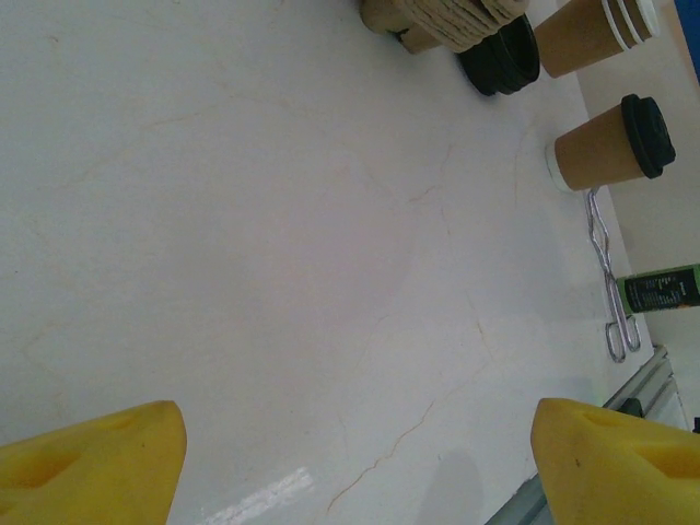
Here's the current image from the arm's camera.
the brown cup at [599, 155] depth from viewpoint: 44 centimeters.
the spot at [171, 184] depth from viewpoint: 18 centimeters.
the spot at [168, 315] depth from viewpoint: 17 centimeters.
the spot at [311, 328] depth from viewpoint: 22 centimeters.
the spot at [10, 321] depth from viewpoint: 14 centimeters.
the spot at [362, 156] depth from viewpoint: 27 centimeters.
